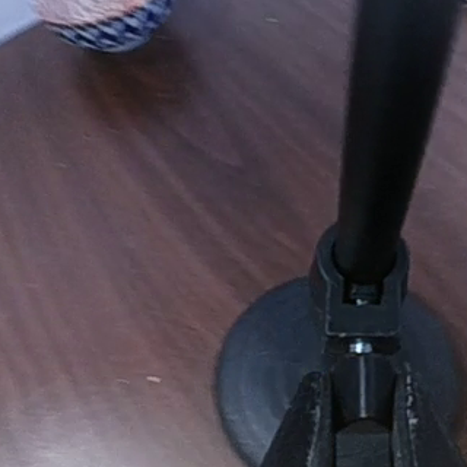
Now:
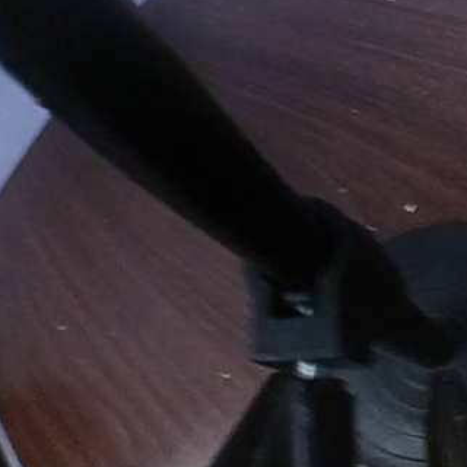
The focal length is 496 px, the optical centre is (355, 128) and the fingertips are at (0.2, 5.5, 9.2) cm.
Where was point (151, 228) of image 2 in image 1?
[112, 196]
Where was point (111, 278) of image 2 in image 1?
[50, 226]
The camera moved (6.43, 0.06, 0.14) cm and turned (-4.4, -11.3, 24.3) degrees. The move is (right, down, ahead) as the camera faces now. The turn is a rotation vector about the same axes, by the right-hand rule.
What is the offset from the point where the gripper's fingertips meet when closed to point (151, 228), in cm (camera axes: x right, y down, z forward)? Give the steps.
Same point in image 1: (112, 196)
Lens distortion: large, but it has little effect on this depth
Corrected for the turn = (112, 196) rotated by (4.4, 11.3, -24.3) degrees = (261, 222)
Disparity in x = 261 - 151 = 110 px
Pixels from centre = 261 - 355 = -94 px
Depth = (focal length * move right - pixels from centre * move ahead) / disparity = (496 * 6.43 - (-94) * 0.14) / 110 = (3189.28 - (-13.16)) / 110 = 3202.44 / 110 = 29.1 cm
Right of the camera ~ -12.9 cm
Down from the camera ~ 6.3 cm
Offset = (right, down, depth) - fingertips = (-12.9, 6.3, 29.1) - (0.2, 5.5, 9.2) = (-13.1, 0.8, 19.9) cm
Between the fingers? no
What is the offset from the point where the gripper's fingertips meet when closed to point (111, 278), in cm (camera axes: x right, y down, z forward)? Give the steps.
Same point in image 1: (50, 226)
Lens distortion: large, but it has little effect on this depth
Corrected for the turn = (50, 226) rotated by (4.4, 11.3, -24.3) degrees = (224, 267)
Disparity in x = 224 - 111 = 113 px
Pixels from centre = 224 - 355 = -131 px
Depth = (focal length * move right - pixels from centre * move ahead) / disparity = (496 * 6.43 - (-131) * 0.14) / 113 = (3189.28 - (-18.34)) / 113 = 3207.62 / 113 = 28.4 cm
Right of the camera ~ -15.8 cm
Down from the camera ~ 9.7 cm
Offset = (right, down, depth) - fingertips = (-15.8, 9.7, 28.4) - (0.2, 5.5, 9.2) = (-16.0, 4.2, 19.2) cm
Between the fingers? no
